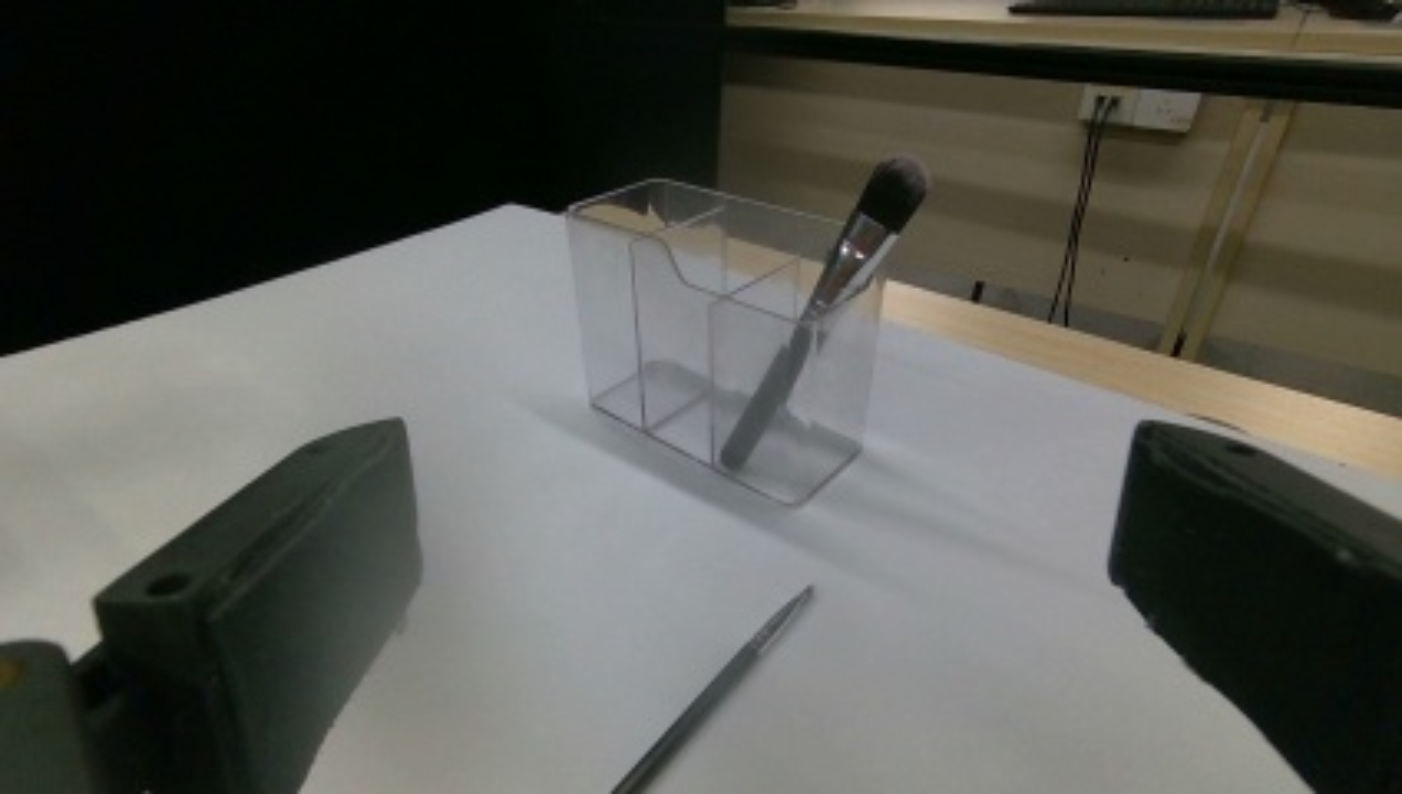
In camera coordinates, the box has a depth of 32 cm.
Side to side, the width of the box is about 13 cm.
